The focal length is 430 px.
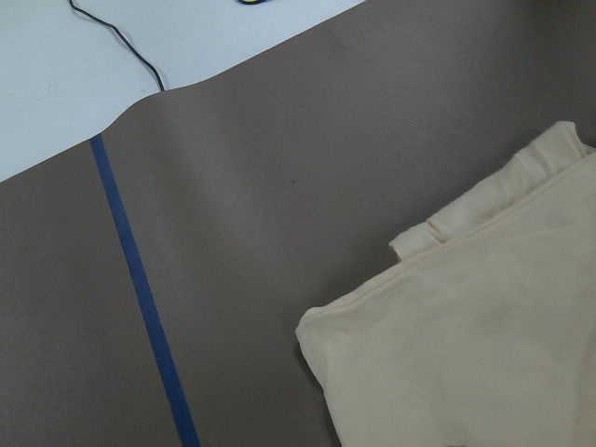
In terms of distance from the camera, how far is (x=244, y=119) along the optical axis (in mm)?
320

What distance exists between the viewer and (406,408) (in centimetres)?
23.1

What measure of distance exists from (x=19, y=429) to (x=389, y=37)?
0.363 meters

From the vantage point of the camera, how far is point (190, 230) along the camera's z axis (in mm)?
294

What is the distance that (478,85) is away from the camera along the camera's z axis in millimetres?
296

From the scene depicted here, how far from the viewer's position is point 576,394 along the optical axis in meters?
0.220

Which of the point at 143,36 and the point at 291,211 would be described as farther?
the point at 143,36

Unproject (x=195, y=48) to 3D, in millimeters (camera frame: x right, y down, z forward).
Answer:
(-120, -205, 502)

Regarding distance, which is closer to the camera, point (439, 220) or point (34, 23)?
point (439, 220)

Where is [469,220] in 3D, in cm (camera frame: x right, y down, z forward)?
(10.3, -0.3, 26.1)

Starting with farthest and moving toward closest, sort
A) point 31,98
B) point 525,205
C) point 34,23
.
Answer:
point 34,23, point 31,98, point 525,205

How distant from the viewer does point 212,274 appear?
0.279 meters

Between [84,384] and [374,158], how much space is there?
9.20 inches

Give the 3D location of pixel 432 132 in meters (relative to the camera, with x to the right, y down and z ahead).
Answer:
(0.090, -0.062, 0.289)

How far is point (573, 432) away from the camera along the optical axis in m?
0.214

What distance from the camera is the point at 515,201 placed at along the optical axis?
261mm

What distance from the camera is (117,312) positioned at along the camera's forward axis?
0.280 m

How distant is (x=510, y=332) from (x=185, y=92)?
0.917 ft

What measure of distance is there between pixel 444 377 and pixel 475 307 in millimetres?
42

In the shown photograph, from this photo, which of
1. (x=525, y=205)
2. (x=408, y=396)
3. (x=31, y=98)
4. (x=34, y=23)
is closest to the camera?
(x=408, y=396)

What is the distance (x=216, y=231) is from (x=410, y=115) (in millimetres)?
154

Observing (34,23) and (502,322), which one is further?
(34,23)

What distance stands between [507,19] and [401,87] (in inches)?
3.65
